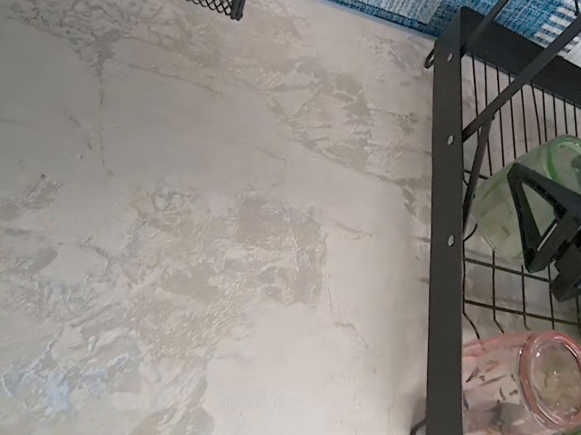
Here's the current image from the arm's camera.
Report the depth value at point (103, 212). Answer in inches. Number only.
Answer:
15
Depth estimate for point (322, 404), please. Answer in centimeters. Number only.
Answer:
36
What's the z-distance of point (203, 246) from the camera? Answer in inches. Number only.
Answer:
15
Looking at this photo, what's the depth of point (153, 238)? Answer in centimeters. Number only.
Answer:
38
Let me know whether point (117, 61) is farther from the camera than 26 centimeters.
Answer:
Yes
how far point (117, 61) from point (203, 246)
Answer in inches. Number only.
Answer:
6
